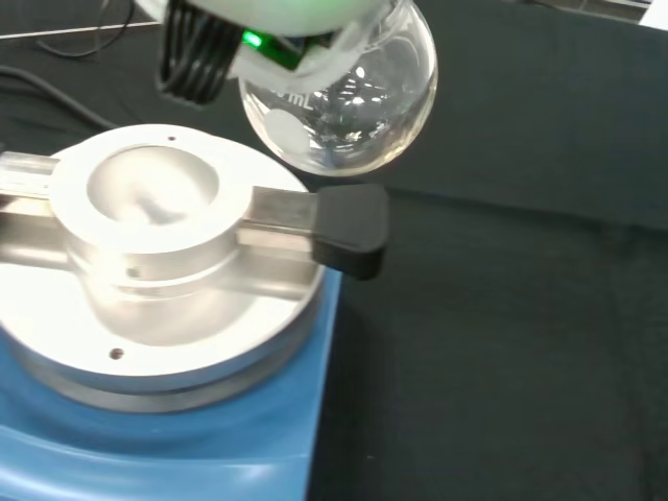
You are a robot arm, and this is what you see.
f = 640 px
**Question:** Range to the black handle located at (350,231) in cm? Reply in plain English.
**Answer:** Somewhere near 25.7 cm.

**Question:** Which one's further back, the point at (587,259) or the point at (156,234)? Reply in plain English.
**Answer:** The point at (587,259), I'd say.

**Question:** Could you tell me how far apart the point at (628,31) and the point at (146,97) really are in cm? Reply in plain English.
**Answer:** That's roughly 49.5 cm.

**Question:** Which is further into the scene, the point at (430,415) or the point at (538,165)? Reply in plain English.
**Answer:** Looks like the point at (538,165).

**Question:** The point at (343,459) — depth in cm? Reply in plain English.
**Answer:** Its depth is about 31.1 cm.

**Question:** If you measured from the camera, would the point at (628,31) or the point at (146,97) be closer? Reply in plain English.
**Answer:** That would be the point at (146,97).

**Question:** Between the point at (587,259) and the black handle located at (350,231), how far is it in cm? Reply in plain English.
**Answer:** 23.6 cm or so.

